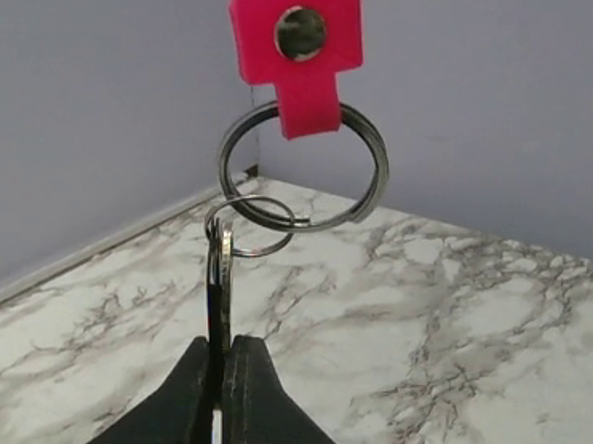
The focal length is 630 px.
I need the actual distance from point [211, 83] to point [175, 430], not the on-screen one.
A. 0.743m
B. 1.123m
A. 0.743m
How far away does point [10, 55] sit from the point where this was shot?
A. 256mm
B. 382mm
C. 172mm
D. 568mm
D. 568mm
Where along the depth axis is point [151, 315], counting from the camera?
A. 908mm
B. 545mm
B. 545mm
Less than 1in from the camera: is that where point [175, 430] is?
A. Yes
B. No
B. No
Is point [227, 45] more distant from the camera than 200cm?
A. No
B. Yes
A. No
